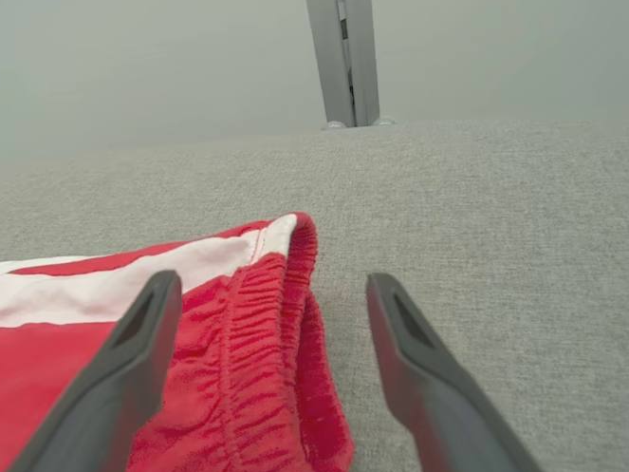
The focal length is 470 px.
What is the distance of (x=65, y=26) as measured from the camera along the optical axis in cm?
63.0

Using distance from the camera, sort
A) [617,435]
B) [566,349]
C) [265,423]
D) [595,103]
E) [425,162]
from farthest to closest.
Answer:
1. [595,103]
2. [425,162]
3. [566,349]
4. [617,435]
5. [265,423]

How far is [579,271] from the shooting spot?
0.673ft

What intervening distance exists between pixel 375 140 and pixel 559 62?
358 millimetres

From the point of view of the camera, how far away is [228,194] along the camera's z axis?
0.304 metres

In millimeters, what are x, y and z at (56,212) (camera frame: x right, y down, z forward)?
(-193, -18, 334)

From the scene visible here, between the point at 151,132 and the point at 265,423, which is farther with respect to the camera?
the point at 151,132

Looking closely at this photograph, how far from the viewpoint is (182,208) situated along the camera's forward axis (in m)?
0.300

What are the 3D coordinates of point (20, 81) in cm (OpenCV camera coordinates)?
(-45.9, -24.4, 68.9)

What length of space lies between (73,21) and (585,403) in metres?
0.719

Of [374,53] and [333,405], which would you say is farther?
[374,53]

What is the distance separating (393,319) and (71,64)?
0.733 m

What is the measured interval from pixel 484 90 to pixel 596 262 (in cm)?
45.5

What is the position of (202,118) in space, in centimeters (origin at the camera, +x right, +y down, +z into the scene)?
(-16.6, -17.5, 69.1)

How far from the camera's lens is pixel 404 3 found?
0.567 meters

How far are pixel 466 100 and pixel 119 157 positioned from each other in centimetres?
43.3

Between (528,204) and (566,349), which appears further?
(528,204)

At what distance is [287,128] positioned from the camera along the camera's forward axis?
678 mm

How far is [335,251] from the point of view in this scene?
0.782 feet

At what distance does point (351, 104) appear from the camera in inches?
25.67

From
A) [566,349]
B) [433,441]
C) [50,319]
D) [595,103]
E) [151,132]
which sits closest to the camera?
[433,441]

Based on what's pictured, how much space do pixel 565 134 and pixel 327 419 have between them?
0.246 m

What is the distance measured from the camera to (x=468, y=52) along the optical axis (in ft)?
1.928
